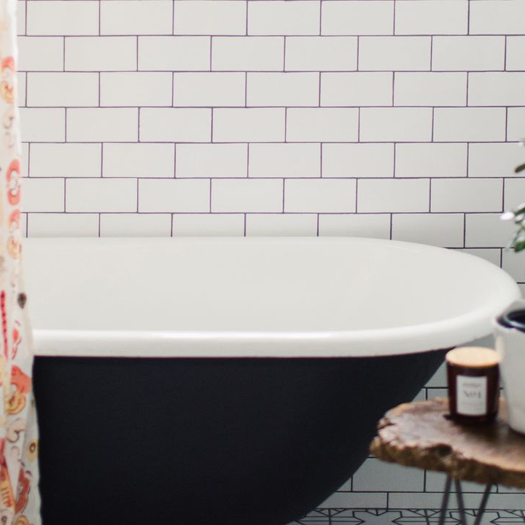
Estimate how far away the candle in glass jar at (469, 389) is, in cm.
180.6
